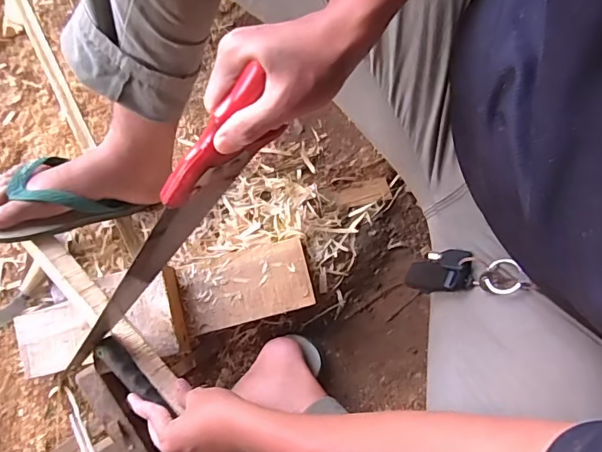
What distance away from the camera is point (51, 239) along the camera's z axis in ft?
1.943

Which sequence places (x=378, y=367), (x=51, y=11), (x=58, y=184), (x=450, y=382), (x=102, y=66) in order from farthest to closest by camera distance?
(x=51, y=11), (x=378, y=367), (x=58, y=184), (x=102, y=66), (x=450, y=382)

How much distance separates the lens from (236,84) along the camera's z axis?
1.105 feet

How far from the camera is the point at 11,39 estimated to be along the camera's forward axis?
0.758 meters

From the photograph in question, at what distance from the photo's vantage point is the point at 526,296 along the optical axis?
402 mm

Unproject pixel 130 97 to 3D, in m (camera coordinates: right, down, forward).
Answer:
(-0.200, -0.151, 0.559)

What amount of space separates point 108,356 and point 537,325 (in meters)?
0.443

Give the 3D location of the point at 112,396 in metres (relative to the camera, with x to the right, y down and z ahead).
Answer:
(-0.247, 0.223, 0.626)

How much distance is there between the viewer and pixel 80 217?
2.025 feet

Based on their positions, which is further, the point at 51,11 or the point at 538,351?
the point at 51,11

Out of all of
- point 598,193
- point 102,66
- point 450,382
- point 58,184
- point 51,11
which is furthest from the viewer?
point 51,11

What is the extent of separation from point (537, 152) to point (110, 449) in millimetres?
629

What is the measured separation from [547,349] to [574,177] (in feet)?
0.631

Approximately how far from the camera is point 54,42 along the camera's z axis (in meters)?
0.761

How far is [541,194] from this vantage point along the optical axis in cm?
27.2

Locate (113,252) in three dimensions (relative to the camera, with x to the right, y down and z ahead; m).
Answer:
(-0.271, 0.037, 0.689)

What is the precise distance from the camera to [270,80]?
322 millimetres

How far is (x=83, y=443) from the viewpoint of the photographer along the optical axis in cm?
66.0

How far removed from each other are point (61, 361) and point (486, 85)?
2.022 ft

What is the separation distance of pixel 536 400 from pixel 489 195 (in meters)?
0.166

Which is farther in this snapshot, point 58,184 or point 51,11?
point 51,11

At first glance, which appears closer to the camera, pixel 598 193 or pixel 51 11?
pixel 598 193

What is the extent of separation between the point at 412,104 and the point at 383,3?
141 millimetres
